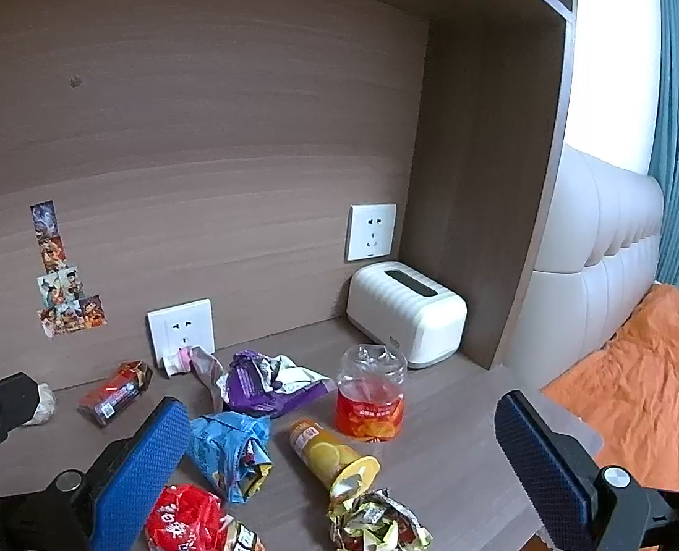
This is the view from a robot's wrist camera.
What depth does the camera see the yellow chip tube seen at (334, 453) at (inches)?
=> Approx. 12.7 inches.
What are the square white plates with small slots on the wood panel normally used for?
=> They're outlets for plugging in electrical devices.
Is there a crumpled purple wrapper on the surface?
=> Yes, there is.
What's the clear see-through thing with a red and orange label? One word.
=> Bottle
